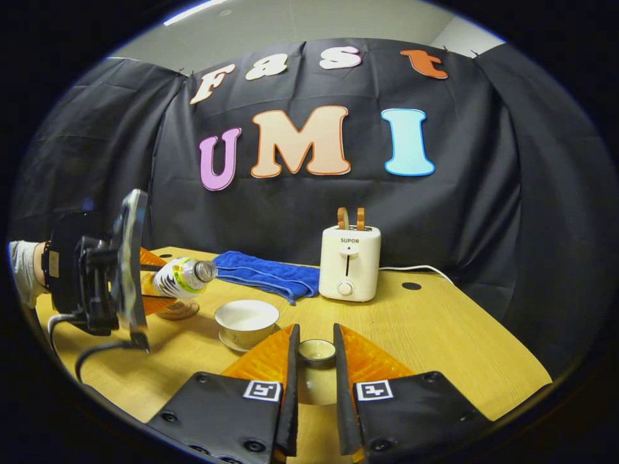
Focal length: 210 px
**Question:** depth of the tabletop @ (420,342)
(in cm)
**Answer:** 24.2 cm

**Question:** depth of the teacup lid @ (316,349)
(in cm)
**Answer:** 11.2 cm

**Question:** depth of the spot at pixel (323,124)
(in cm)
**Answer:** 68.3 cm

